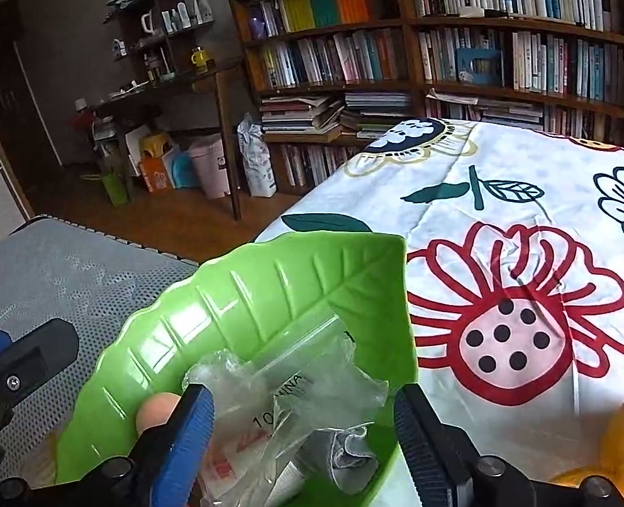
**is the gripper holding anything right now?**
no, its jaws are open and it doesn't seem to be holding anything.

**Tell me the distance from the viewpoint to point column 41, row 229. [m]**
I'd say 1.49 meters.

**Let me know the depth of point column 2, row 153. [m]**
It's 2.21 meters away.

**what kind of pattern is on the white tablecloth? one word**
floral

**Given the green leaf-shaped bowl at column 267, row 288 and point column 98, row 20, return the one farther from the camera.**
That would be point column 98, row 20.

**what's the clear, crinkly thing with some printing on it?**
it's a clear plastic bag.

